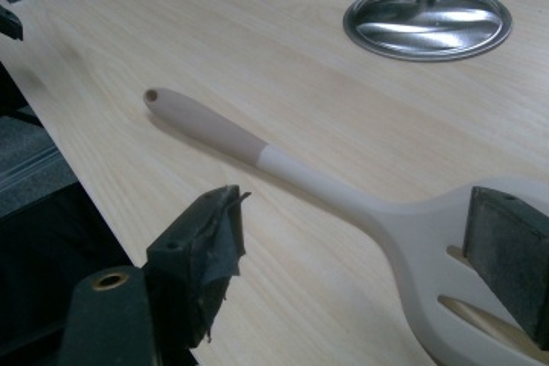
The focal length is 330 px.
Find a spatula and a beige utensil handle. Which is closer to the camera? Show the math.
Spatula: at (417, 229), depth ≈ 16.7 cm
Beige utensil handle: at (208, 125), depth ≈ 21.7 cm
Depths: 16.7 < 21.7
Closer: spatula
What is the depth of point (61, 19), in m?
0.374
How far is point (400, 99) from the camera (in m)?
0.232
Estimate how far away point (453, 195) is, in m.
0.177
